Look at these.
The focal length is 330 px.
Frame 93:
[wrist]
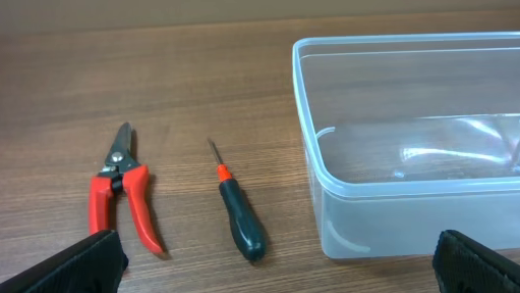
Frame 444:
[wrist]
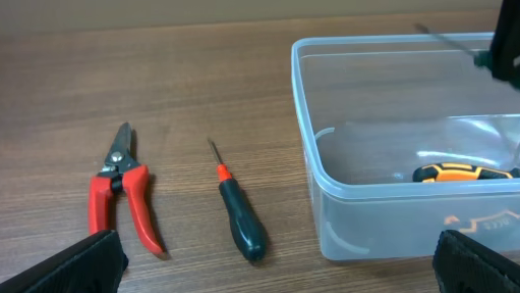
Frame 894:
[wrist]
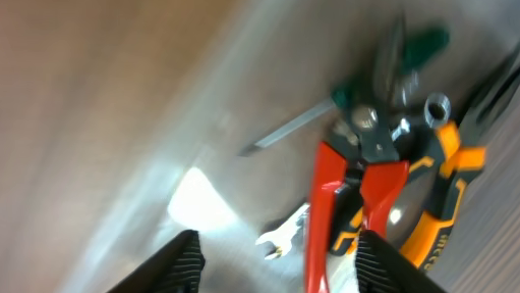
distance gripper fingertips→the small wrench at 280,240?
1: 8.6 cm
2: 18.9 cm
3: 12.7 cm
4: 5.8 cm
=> 3
